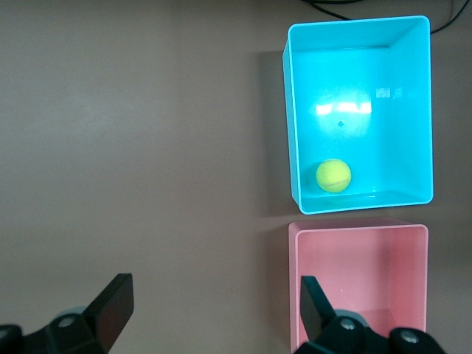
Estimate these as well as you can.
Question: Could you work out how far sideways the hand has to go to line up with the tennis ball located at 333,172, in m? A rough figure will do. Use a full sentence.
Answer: The left/right gap between the gripper fingers and the tennis ball located at 333,172 measures 0.20 meters to the right.

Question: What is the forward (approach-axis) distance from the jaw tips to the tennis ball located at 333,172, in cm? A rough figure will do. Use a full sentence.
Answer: The approach-axis offset between the TCP and the tennis ball located at 333,172 is 38 centimeters.

